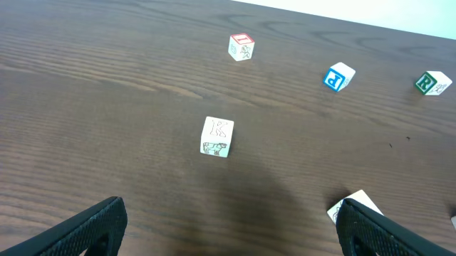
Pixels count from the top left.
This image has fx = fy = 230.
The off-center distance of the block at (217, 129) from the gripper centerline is 1.2cm left.
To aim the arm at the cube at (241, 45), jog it 1.7cm right and 3.0cm up.
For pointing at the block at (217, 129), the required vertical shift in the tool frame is down.
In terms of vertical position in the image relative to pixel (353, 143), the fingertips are further down.
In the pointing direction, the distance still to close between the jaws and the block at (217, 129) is 14.5cm.
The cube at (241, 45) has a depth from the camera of 35.7cm.
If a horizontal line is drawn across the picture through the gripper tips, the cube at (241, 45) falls above it.
